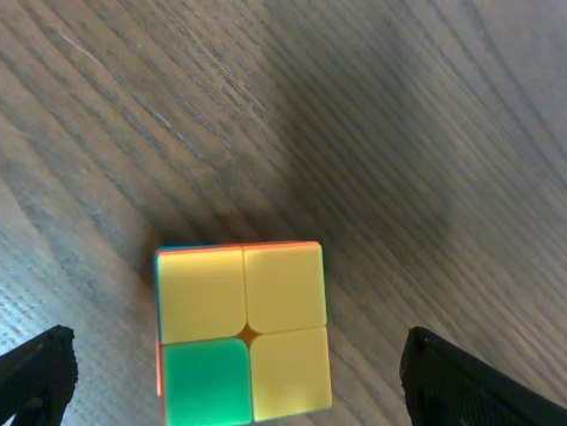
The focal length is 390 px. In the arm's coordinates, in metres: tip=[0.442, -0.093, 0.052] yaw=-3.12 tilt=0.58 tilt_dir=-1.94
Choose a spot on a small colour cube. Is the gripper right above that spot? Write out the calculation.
Small colour cube: at (242, 318)
Going straight down, the gripper lands at: (219, 338)
Gap right in the image ≈ 0.006 m
Gap up in the image ≈ 0.005 m
Image right, in the arm's axes = (cos(yaw), sin(yaw)) = (cos(-3.12), sin(-3.12)) = (-1.000, -0.022)
Image up, in the arm's axes = (-sin(yaw), cos(yaw)) = (0.022, -1.000)
Move = gap right × image right + gap up × image up = 0.006 × (-1.000, -0.022) + 0.005 × (0.022, -1.000) = (-0.006, -0.005) m
New position = tip + move = (0.442, -0.093) + (-0.006, -0.005) = (0.436, -0.098) m
Distance to move = √((-0.006)² + (-0.005)²) = 0.008 m
Lined up (within 0.02 m)? 0.008 < 0.02, so yes
